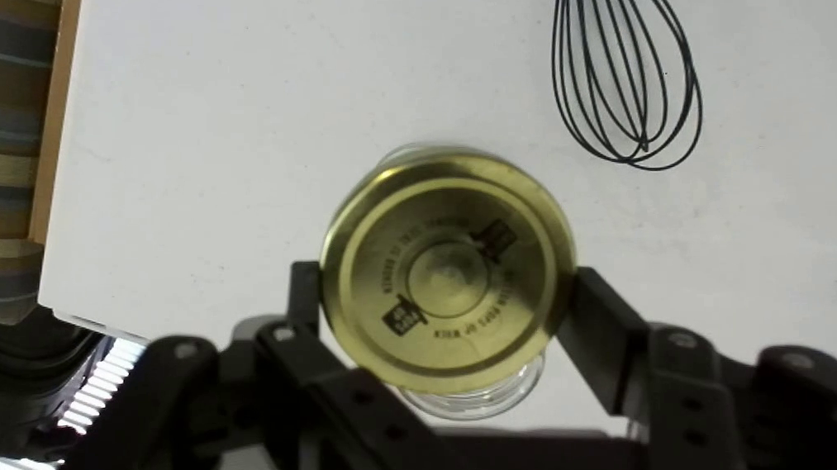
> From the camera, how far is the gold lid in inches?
~6 inches
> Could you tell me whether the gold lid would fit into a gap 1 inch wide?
No
